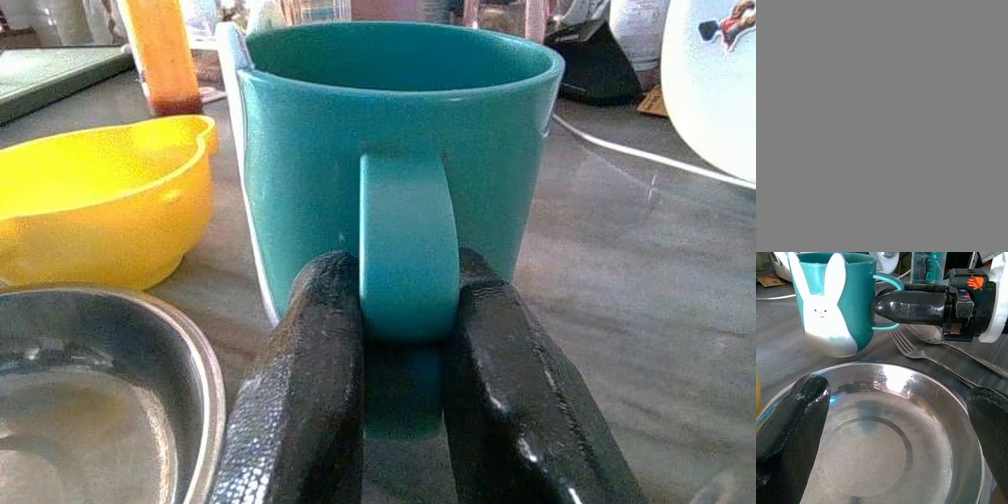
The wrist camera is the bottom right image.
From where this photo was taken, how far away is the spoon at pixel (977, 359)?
Depth: 25.4 cm.
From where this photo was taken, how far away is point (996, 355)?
Depth: 26.6 cm.
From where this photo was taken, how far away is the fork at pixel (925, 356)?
Depth: 26.0 cm.
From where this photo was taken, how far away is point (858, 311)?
Depth: 19.2 cm.
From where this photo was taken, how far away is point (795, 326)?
Depth: 33.3 cm.
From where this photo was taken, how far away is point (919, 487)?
Depth: 14.6 cm.
